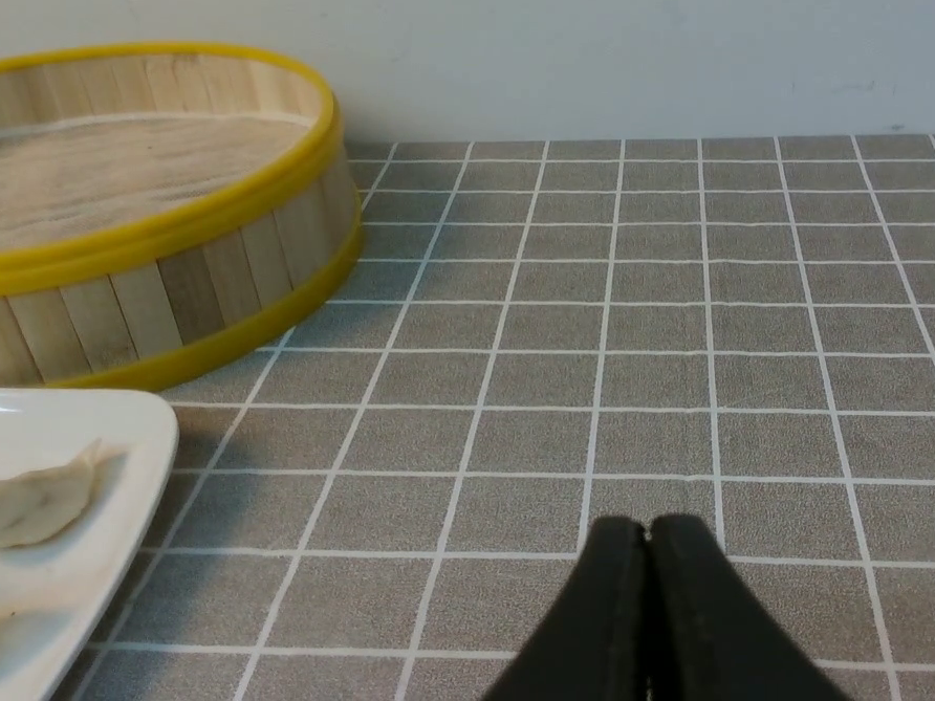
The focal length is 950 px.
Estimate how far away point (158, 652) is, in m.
0.29
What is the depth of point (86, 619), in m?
0.28
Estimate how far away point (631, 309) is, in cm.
42.9
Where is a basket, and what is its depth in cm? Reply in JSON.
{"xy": [135, 272], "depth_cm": 35.0}
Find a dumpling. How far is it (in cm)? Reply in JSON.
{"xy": [16, 508], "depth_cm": 30.2}
